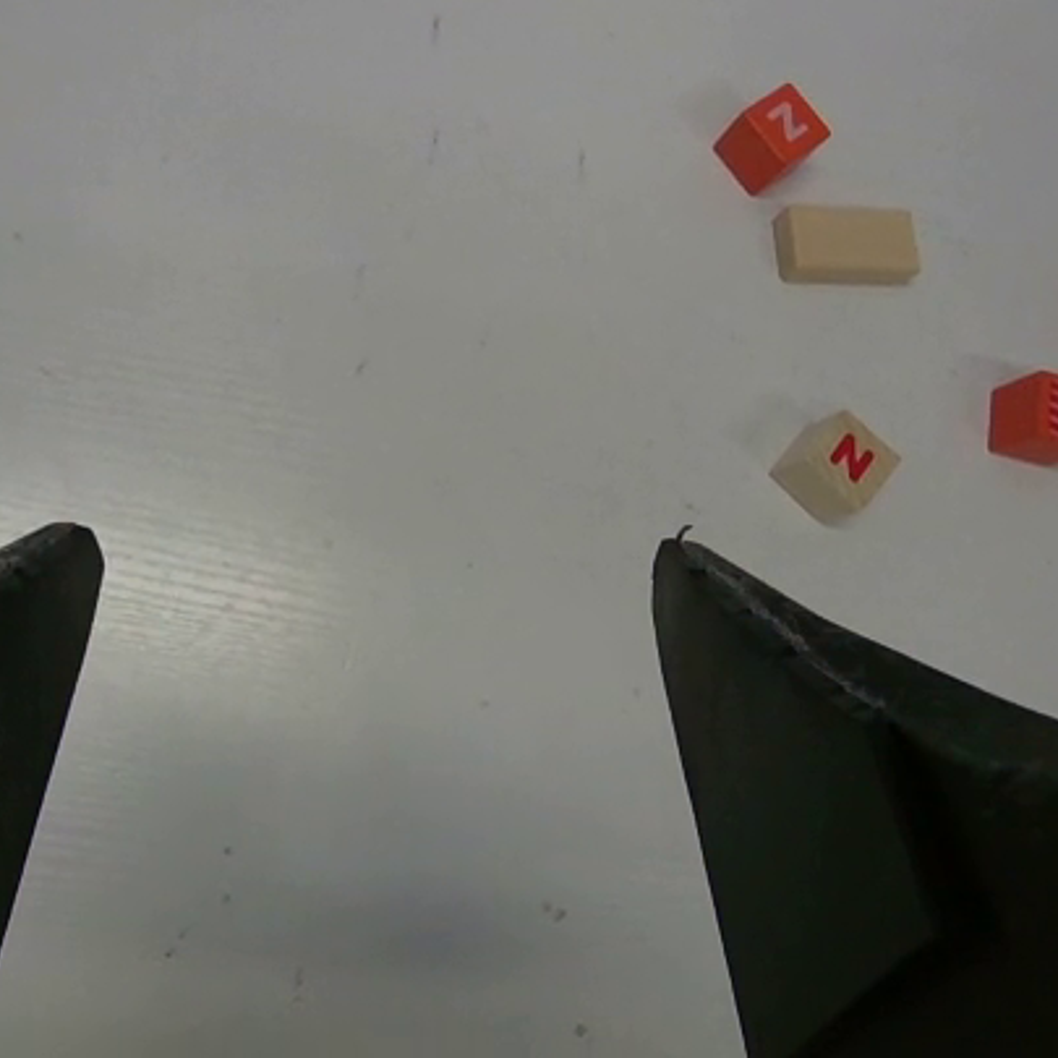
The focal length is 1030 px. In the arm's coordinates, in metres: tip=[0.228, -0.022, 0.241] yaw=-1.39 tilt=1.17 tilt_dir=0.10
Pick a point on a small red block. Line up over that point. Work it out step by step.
Small red block: pixel (779, 129)
Going straight down, the gripper lands at: (279, 659)
Error right in the image ~ 0.195 m
Error up in the image ~ 0.216 m
Image right, in the arm's axes = (cos(yaw), sin(yaw)) = (cos(-1.39), sin(-1.39)) = (0.180, -0.984)
Image up, in the arm's axes = (-sin(yaw), cos(yaw)) = (0.984, 0.180)
Move = error right * image right + error up * image up = 0.195 * (0.180, -0.984) + 0.216 * (0.984, 0.180) = (0.248, -0.153) m
Goal = tip + move = (0.228, -0.022) + (0.248, -0.153) = (0.476, -0.175) m
Length of the move = sqrt(0.248**2 + (-0.153)**2) = 0.291 m
Already lined up (within 0.02 m)? 0.291 >= 0.02, so no
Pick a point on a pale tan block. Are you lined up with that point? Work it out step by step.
Pale tan block: pixel (824, 246)
Going straight down, the gripper lands at: (279, 659)
Error right in the image ~ 0.220 m
Error up in the image ~ 0.173 m
Image right, in the arm's axes = (cos(yaw), sin(yaw)) = (cos(-1.39), sin(-1.39)) = (0.180, -0.984)
Image up, in the arm's axes = (-sin(yaw), cos(yaw)) = (0.984, 0.180)
Move = error right * image right + error up * image up = 0.220 * (0.180, -0.984) + 0.173 * (0.984, 0.180) = (0.210, -0.185) m
Goal = tip + move = (0.228, -0.022) + (0.210, -0.185) = (0.438, -0.207) m
Length of the move = sqrt(0.210**2 + (-0.185)**2) = 0.280 m
Lined up (within 0.02 m)? 0.280 >= 0.02, so no
